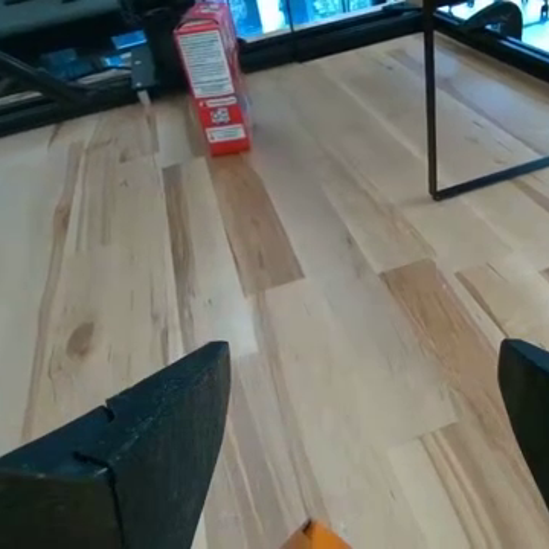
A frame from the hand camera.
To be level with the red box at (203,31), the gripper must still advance 37.2 centimeters.
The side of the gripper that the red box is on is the left.
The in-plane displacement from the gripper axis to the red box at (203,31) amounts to 11.5 centimeters to the left and 10.2 centimeters up.
